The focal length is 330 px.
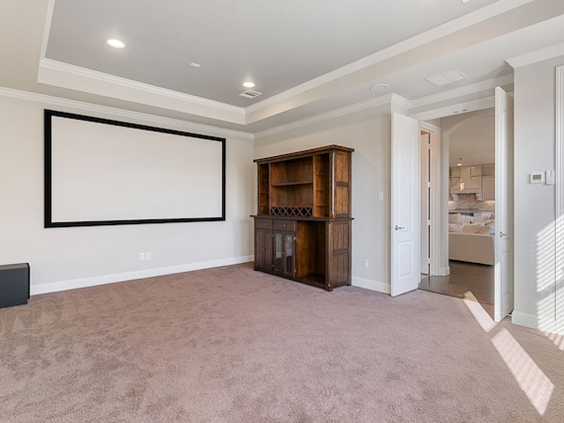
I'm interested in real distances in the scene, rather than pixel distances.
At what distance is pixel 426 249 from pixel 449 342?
2883mm

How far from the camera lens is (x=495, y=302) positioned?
3.21 meters

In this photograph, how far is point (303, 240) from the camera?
5.08 meters

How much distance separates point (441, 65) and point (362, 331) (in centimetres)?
271

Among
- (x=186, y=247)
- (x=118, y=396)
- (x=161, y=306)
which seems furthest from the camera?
(x=186, y=247)

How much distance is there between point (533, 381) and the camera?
209 centimetres

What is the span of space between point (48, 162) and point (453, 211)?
11370mm

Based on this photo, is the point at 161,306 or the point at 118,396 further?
the point at 161,306

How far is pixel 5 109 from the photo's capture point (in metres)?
4.22

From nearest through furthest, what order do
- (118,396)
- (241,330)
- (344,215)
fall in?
(118,396) < (241,330) < (344,215)

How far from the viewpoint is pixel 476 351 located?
256 cm

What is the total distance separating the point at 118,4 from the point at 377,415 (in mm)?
3564

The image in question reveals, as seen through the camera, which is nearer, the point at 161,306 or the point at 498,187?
the point at 498,187

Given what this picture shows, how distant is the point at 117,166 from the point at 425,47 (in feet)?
14.3

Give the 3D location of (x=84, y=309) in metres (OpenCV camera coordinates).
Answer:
(-2.17, 1.08, 3.72)

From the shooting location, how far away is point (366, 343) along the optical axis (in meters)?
2.75

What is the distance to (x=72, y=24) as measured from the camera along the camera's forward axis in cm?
311

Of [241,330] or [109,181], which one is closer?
[241,330]

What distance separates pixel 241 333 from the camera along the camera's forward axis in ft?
9.80

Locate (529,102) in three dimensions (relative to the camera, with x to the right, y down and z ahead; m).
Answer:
(2.31, -1.02, 2.98)

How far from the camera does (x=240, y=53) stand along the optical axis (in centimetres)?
365

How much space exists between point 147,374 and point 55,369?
26.7 inches

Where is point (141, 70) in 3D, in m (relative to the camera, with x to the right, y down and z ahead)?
(-1.73, -1.74, 4.15)
